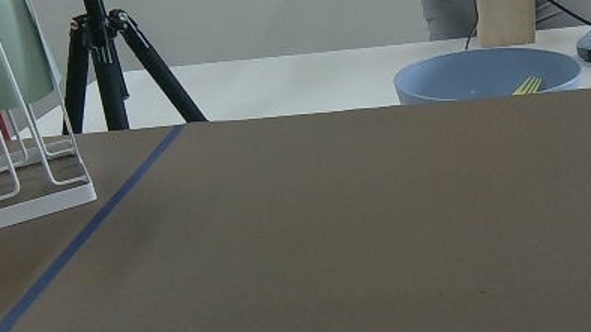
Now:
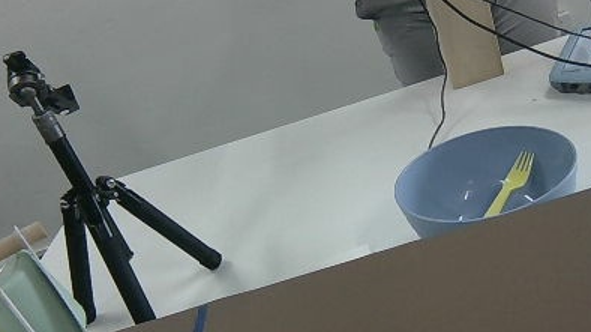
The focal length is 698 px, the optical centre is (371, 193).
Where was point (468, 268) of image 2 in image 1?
[446, 125]
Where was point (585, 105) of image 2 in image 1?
out of view
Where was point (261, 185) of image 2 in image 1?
[272, 88]
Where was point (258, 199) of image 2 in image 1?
[265, 97]
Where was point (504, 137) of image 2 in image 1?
[516, 57]
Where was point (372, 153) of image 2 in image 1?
[386, 80]
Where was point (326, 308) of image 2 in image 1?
[297, 136]
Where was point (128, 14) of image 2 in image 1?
out of view
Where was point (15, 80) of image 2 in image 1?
out of view
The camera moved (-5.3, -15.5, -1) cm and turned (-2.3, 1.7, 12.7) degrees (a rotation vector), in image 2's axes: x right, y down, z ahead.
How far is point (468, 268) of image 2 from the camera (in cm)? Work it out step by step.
Match in image 1: (446, 125)
Lens distortion: small
Without the rotation = (446, 125) rotated by (2.3, -1.7, -12.7) degrees = (406, 84)
Shift in y = 84 - 268 = -184 px
Pixels from centre = 84 - 193 = -109 px
Depth = (focal length * move down - pixels from centre * move ahead) / shift = (698 * (-15.5) - (-109) * (-1)) / (-184) = (-10819 - 109) / (-184) = -10928 / (-184) = 59.4 cm
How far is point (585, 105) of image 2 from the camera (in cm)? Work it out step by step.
Match in image 1: out of view, so can't triangulate
Estimated depth ≈ 100.6 cm
